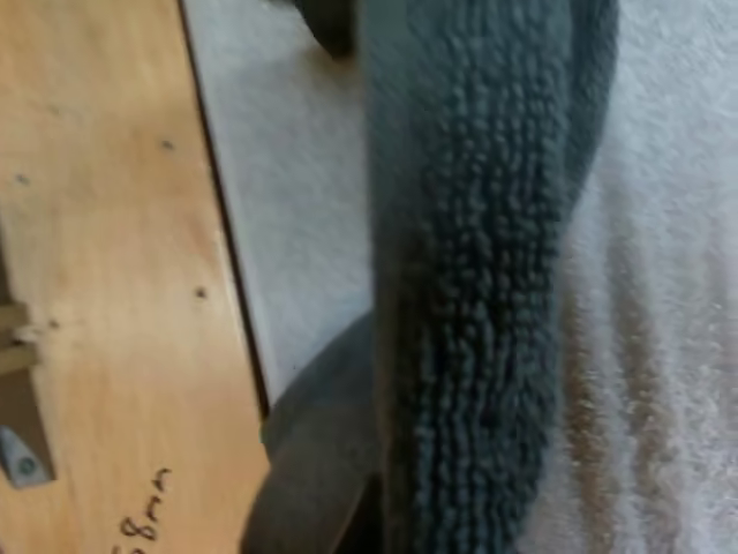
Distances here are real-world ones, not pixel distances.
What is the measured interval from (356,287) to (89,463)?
0.497ft

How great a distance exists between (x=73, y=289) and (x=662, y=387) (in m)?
0.27

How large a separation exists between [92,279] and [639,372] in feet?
0.83

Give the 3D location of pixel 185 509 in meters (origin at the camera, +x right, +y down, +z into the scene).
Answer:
(-0.090, 0.104, 0.332)

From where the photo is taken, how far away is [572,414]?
1.051 ft

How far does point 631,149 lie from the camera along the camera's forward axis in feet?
1.02

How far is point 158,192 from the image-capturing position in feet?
1.07

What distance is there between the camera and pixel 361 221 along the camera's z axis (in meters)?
0.32

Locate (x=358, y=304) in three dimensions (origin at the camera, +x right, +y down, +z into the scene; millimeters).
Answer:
(-9, 7, 324)

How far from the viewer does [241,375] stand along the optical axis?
32.8 centimetres

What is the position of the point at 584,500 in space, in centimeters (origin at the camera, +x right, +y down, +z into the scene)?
(9.4, 9.7, 32.3)

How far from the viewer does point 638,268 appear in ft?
1.04

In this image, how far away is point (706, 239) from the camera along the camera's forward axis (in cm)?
31.4

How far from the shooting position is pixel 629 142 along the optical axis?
1.024 feet

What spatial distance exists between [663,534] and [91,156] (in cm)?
31.4

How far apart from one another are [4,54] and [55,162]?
55 mm

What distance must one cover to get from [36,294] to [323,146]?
0.15m

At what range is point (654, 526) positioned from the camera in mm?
323
